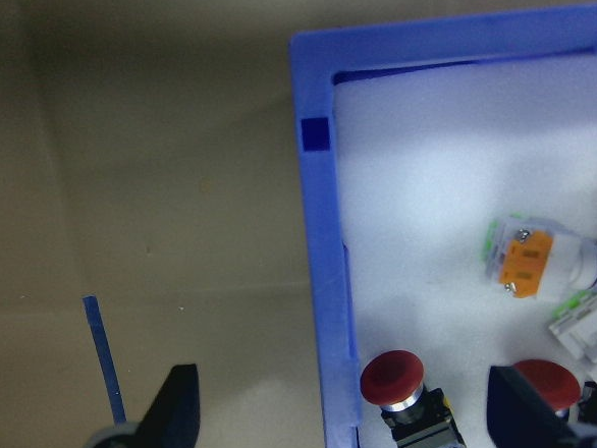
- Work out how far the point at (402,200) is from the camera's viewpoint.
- About 258 mm
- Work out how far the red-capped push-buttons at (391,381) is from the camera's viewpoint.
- About 262 mm
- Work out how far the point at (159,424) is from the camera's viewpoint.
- About 111 mm
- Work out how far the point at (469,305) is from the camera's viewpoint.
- About 274 mm
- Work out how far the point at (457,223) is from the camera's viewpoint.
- About 260 mm
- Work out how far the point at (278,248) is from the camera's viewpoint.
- About 300 mm
